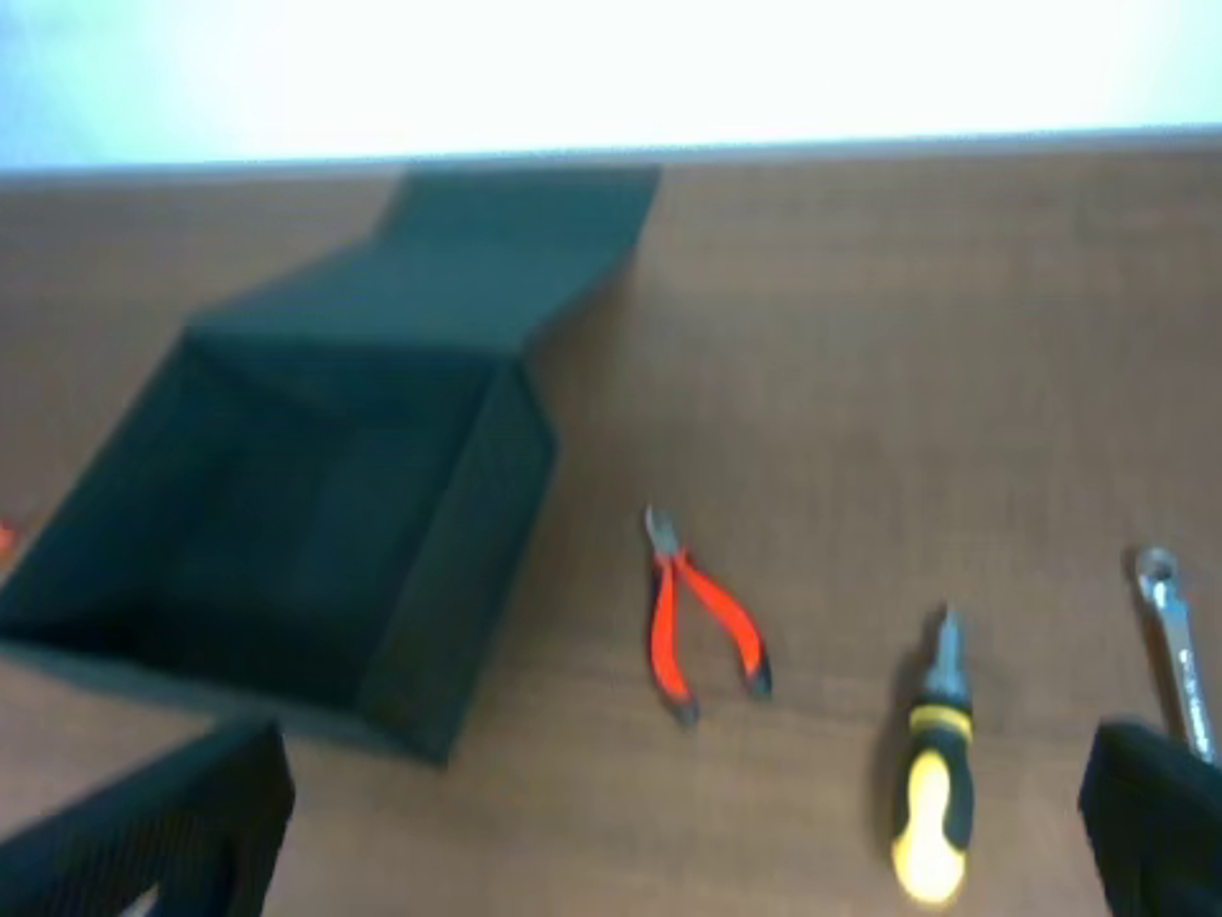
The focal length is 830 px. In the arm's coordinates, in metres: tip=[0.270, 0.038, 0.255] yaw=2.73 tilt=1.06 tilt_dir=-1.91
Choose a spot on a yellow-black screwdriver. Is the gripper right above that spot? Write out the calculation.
Yellow-black screwdriver: pixel (935, 762)
Where the gripper would land: below the image
Offset right in the image ~ 0.065 m
Offset up in the image ~ 0.062 m
Image right, in the arm's axes = (cos(yaw), sin(yaw)) = (cos(2.73), sin(2.73)) = (-0.916, 0.400)
Image up, in the arm's axes = (-sin(yaw), cos(yaw)) = (-0.400, -0.916)
Move = offset right * image right + offset up * image up = 0.065 * (-0.916, 0.400) + 0.062 * (-0.400, -0.916) = (-0.084, -0.031) m
Target = tip + move = (0.270, 0.038) + (-0.084, -0.031) = (0.186, 0.007) m
Distance to move = sqrt((-0.084)**2 + (-0.031)**2) = 0.090 m
Lined up (within 0.02 m)? 0.090 >= 0.02, so no
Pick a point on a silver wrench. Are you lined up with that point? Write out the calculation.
Silver wrench: pixel (1177, 655)
Where the gripper would land: below the image
Offset right in the image ~ 0.177 m
Offset up in the image ~ 0.110 m
Image right, in the arm's axes = (cos(yaw), sin(yaw)) = (cos(2.73), sin(2.73)) = (-0.916, 0.400)
Image up, in the arm's axes = (-sin(yaw), cos(yaw)) = (-0.400, -0.916)
Move = offset right * image right + offset up * image up = 0.177 * (-0.916, 0.400) + 0.110 * (-0.400, -0.916) = (-0.206, -0.030) m
Target = tip + move = (0.270, 0.038) + (-0.206, -0.030) = (0.064, 0.008) m
Distance to move = sqrt((-0.206)**2 + (-0.030)**2) = 0.208 m
Lined up (within 0.02 m)? 0.208 >= 0.02, so no
